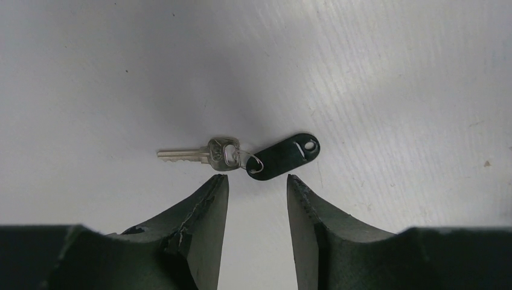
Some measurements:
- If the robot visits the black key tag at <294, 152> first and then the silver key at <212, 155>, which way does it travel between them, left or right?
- left
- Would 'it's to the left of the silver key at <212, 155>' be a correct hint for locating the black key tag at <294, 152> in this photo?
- no
